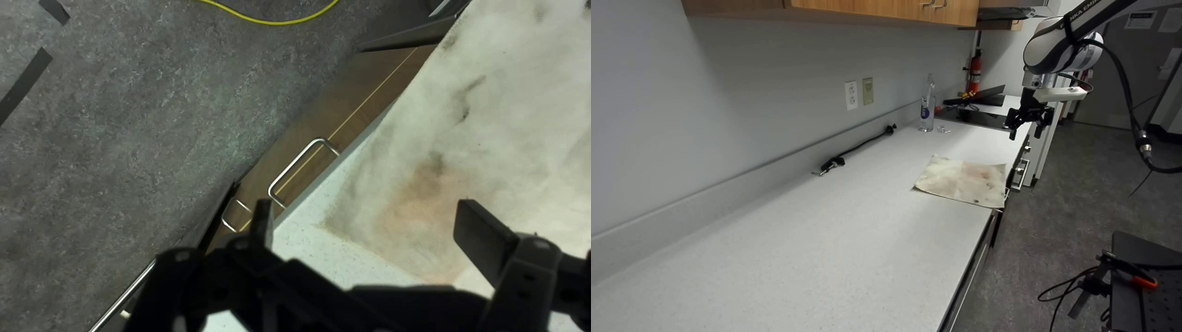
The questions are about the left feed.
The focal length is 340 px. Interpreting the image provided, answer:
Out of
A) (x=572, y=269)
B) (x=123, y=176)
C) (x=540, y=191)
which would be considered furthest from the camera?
(x=123, y=176)

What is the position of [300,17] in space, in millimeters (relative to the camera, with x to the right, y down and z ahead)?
(14, -490, 1114)

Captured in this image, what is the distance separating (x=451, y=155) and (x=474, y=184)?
0.118 feet

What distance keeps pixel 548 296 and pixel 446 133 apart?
241mm

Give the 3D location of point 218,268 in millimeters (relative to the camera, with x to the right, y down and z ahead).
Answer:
(-26, 34, 112)

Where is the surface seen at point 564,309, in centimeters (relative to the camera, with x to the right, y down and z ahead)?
(9.0, 4.8, 11.4)

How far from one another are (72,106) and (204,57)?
0.529m

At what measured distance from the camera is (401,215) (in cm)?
33.4

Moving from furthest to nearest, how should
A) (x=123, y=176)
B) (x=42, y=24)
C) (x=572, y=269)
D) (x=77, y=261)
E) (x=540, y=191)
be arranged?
(x=77, y=261) > (x=123, y=176) > (x=42, y=24) > (x=540, y=191) > (x=572, y=269)

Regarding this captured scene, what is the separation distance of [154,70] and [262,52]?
1.286ft

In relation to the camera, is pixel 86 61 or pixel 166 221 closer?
pixel 86 61

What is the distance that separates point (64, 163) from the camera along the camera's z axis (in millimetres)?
1318

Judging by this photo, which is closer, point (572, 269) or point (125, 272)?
point (572, 269)

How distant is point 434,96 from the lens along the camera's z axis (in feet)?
0.972

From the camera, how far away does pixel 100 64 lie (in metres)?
1.182

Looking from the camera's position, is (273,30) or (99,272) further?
(99,272)

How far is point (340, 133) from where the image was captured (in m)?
0.487

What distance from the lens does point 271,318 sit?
0.098 m

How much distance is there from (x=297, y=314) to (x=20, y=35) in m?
1.486

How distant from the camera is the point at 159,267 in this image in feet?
0.338

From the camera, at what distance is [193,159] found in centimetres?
129.0

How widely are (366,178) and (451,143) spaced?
0.084 metres

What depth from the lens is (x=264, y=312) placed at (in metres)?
0.098
